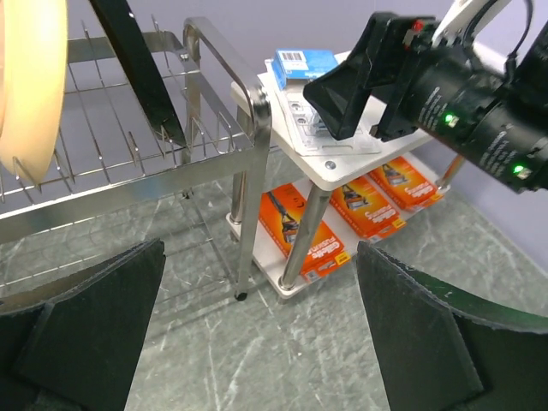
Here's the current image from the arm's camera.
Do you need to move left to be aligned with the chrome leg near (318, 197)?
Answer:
no
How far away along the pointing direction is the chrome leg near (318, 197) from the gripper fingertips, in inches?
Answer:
6.8
